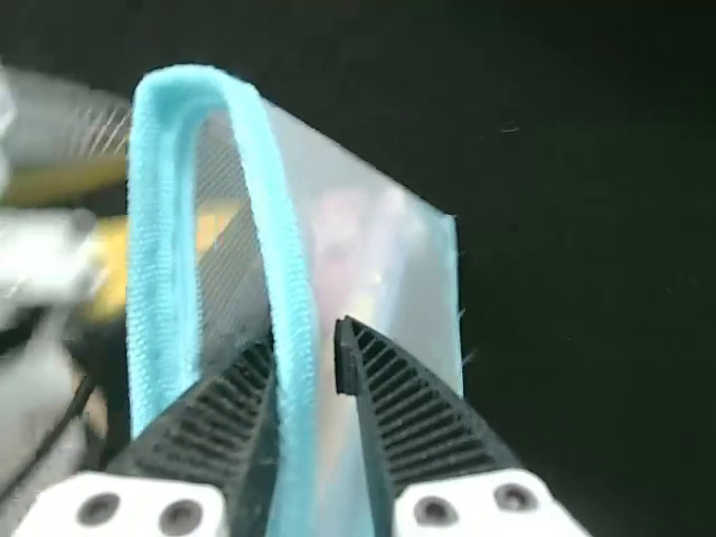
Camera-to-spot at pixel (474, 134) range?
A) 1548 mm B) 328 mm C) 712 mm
B) 328 mm
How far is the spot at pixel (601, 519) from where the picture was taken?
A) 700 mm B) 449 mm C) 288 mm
C) 288 mm
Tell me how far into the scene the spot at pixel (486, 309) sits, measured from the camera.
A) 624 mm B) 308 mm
B) 308 mm
